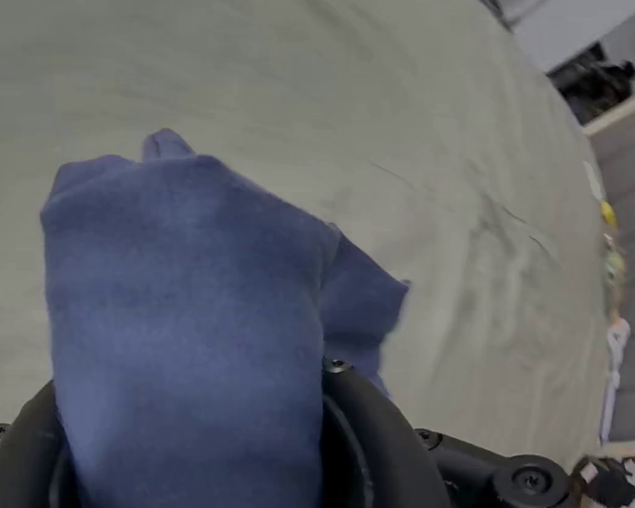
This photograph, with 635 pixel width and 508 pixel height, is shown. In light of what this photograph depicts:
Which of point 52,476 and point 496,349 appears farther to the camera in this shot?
point 496,349

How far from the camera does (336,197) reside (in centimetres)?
25.7

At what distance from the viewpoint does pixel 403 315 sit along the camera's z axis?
277mm

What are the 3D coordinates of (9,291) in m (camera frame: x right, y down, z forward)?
(-0.144, 0.025, 0.123)

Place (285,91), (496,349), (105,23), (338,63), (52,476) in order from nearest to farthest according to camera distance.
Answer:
(52,476)
(105,23)
(285,91)
(338,63)
(496,349)

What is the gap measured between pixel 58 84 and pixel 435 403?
0.370 meters

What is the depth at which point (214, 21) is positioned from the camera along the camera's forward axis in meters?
0.225

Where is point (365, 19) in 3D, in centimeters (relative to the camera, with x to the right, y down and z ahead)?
(7.2, -25.9, 34.4)

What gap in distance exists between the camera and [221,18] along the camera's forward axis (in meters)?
0.229

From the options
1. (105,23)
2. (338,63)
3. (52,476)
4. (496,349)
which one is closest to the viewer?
(52,476)

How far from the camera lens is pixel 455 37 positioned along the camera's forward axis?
1.661 ft

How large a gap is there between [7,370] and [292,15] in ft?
1.148

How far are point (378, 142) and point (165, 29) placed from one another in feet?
0.651

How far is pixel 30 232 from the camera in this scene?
133 millimetres

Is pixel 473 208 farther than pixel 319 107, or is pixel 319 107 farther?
pixel 473 208

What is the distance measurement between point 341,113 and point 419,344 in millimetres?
199

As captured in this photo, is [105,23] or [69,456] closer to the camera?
[69,456]

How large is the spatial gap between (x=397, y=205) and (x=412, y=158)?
58 mm

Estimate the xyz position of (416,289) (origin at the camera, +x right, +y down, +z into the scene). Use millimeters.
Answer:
(83, 30, 290)

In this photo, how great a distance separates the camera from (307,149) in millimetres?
250

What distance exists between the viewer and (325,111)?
26.9 cm

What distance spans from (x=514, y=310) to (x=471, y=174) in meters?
0.168

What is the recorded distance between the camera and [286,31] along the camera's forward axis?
0.872 ft
